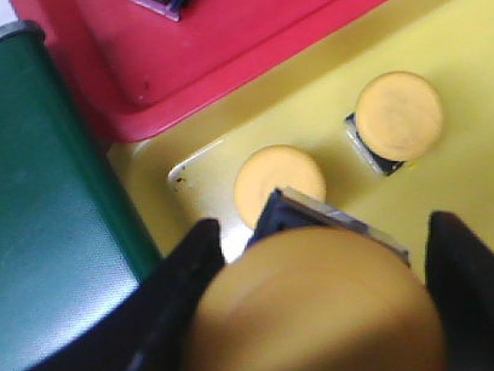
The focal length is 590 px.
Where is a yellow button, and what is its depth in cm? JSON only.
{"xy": [397, 113], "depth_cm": 25.1}
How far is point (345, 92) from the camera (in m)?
0.327
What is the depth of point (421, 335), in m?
0.078
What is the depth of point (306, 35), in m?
0.303
